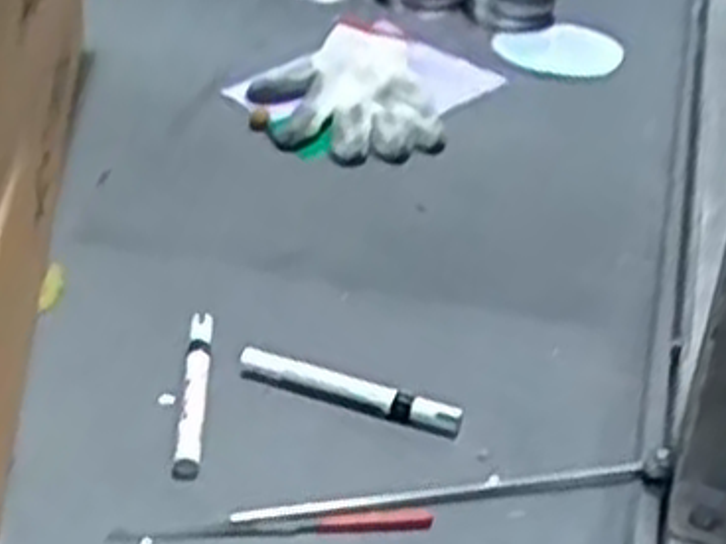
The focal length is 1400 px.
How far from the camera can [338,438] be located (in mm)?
837

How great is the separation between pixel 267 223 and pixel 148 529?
307 mm

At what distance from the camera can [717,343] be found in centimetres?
76.2

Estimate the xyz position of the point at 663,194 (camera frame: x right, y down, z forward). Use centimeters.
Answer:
(22.0, -5.7, 103.5)

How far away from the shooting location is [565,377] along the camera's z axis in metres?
0.87

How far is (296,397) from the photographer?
2.818 feet

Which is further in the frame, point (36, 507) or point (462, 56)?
point (462, 56)

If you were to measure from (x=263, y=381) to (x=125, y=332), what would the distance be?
0.10 m

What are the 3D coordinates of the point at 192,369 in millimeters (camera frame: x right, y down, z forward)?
(-105, 60, 853)

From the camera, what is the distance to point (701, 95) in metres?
1.24

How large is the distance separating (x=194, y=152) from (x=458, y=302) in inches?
9.66

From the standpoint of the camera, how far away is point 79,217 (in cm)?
102.4

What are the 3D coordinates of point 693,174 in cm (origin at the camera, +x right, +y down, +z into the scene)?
(25.1, -7.4, 107.7)

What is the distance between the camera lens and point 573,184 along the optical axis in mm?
1046

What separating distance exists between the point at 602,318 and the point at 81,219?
382 mm

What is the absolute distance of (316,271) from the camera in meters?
0.98

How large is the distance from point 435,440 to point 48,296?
278mm

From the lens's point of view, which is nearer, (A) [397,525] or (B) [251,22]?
(A) [397,525]

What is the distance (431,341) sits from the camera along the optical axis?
0.90 meters

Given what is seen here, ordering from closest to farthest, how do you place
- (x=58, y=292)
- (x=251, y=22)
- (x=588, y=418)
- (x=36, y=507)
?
(x=36, y=507)
(x=588, y=418)
(x=58, y=292)
(x=251, y=22)

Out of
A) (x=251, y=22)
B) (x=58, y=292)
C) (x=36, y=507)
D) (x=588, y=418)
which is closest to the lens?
(x=36, y=507)

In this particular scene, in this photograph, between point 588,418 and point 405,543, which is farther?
point 588,418

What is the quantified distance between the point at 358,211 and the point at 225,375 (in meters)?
0.22
